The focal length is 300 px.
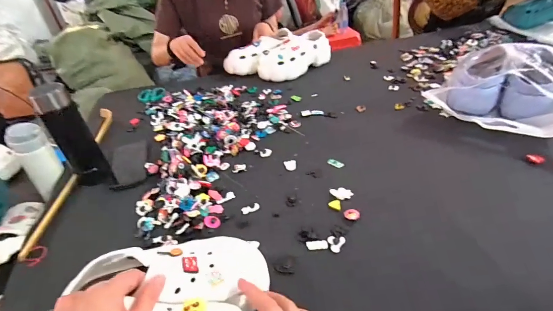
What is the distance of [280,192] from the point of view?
563 millimetres

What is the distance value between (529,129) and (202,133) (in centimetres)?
66.7

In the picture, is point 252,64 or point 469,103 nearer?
point 469,103

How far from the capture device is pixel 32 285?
18.72 inches

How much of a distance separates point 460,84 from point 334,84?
0.326 metres

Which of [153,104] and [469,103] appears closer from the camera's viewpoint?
[469,103]

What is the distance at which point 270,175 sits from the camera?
604 mm

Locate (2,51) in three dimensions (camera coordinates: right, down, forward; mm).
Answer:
(-1947, -743, 2120)

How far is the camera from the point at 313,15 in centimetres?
230.0

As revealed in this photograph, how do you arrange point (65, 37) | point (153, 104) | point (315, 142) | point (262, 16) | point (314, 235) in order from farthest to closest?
point (65, 37)
point (262, 16)
point (153, 104)
point (315, 142)
point (314, 235)

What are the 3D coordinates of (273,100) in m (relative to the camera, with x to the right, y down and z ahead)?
(-0.009, -0.155, 0.846)

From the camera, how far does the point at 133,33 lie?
218.8cm

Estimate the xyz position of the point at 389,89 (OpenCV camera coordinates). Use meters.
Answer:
(0.313, -0.184, 0.828)

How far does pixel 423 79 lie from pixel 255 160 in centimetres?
55.2

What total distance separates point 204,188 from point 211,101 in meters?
0.335

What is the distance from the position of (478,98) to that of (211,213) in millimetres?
645

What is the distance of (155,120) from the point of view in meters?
0.818

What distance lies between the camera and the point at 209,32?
109.9cm

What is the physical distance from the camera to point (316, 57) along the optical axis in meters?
0.960

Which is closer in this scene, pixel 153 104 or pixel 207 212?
pixel 207 212

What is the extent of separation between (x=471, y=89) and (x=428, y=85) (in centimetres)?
14.5

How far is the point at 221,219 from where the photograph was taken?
0.532m

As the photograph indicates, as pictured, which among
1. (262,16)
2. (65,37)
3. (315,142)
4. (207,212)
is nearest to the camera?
(207,212)
